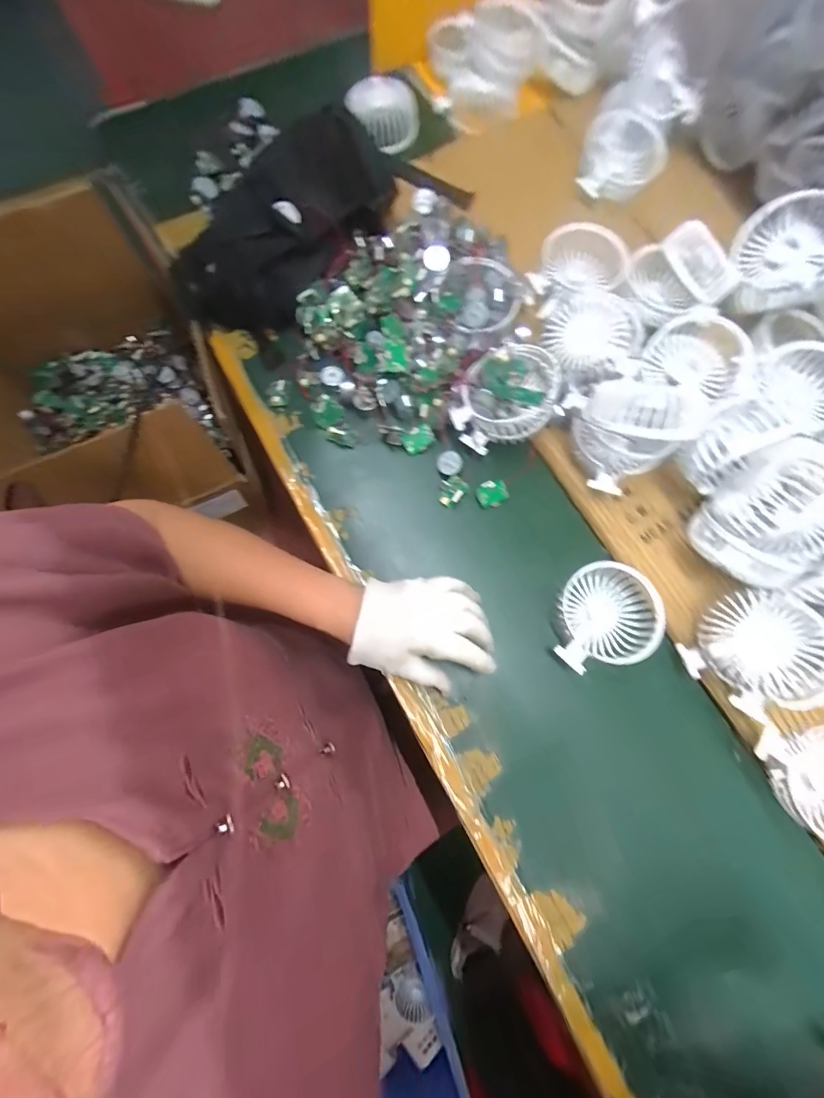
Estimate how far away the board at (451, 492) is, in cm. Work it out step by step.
Endpoints: (453, 476), (453, 507)
Real size ≈ 3.0 cm
Apparent size = 507 - 476 = 31 px
Focal length ≈ 410 px
Depth = focal length * real size / apparent size = 410 * 3.0 / 31 = 39.7 cm
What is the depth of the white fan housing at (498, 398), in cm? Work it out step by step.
Endpoints: (451, 403), (557, 402)
Real size ≈ 10.2 cm
Apparent size = sqrt((557 - 451)^2 + (403 - 402)^2) = 106 px
Depth = focal length * real size / apparent size = 410 * 10.2 / 106 = 39.5 cm
